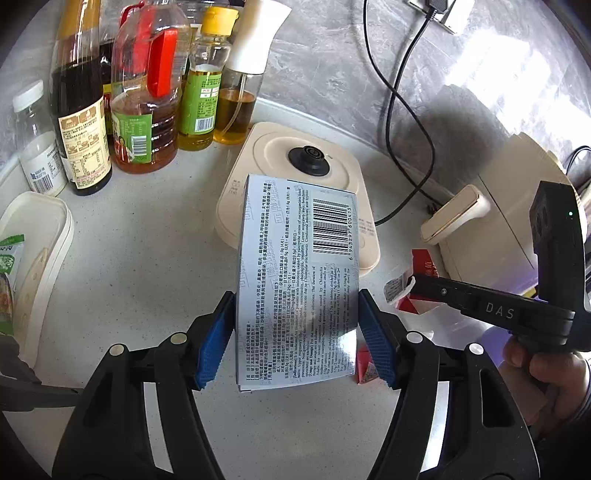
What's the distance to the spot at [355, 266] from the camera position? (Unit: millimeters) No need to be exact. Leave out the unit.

119

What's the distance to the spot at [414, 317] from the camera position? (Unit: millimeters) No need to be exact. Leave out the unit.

232

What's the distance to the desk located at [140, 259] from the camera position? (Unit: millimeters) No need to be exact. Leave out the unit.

164

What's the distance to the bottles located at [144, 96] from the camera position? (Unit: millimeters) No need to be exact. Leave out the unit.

149

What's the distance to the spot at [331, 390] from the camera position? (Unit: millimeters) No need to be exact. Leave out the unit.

157

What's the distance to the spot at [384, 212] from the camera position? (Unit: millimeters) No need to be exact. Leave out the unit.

330

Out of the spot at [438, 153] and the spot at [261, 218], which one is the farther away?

spot at [438, 153]

